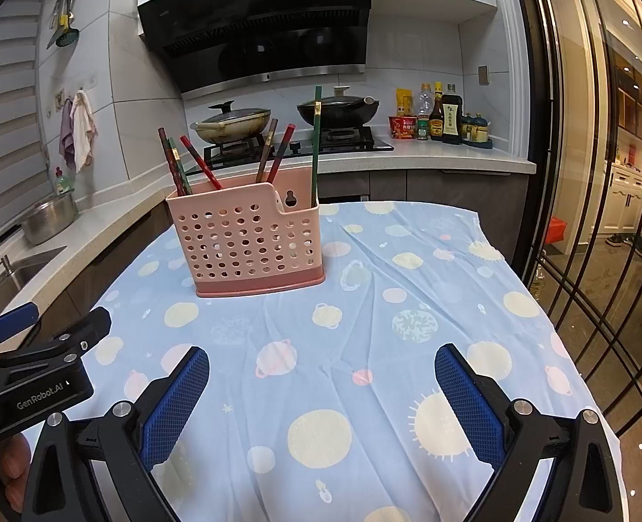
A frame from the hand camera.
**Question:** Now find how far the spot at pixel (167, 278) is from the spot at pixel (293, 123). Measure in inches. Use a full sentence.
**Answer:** The distance of the spot at pixel (293, 123) from the spot at pixel (167, 278) is about 43 inches.

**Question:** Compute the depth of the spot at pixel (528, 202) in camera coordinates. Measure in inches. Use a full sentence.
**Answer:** The z-distance from the camera to the spot at pixel (528, 202) is 33 inches.

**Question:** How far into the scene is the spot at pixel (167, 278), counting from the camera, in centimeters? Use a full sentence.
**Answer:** The range from the camera to the spot at pixel (167, 278) is 41 centimeters.

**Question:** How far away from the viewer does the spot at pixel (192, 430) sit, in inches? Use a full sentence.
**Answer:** Seen from the camera, the spot at pixel (192, 430) lies at a depth of 8 inches.

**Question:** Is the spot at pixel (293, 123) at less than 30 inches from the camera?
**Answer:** No.

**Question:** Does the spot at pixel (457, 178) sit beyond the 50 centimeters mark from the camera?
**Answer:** Yes.

